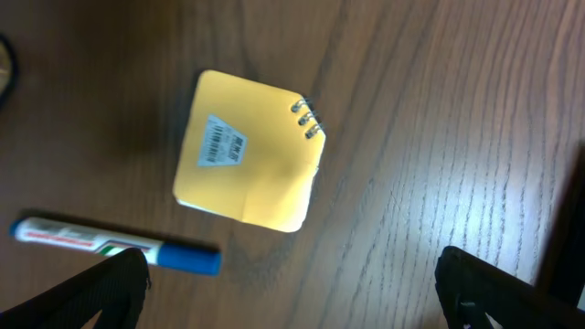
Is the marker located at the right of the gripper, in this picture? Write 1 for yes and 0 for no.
0

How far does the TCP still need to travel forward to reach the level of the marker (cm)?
Approx. 8.1 centimetres.

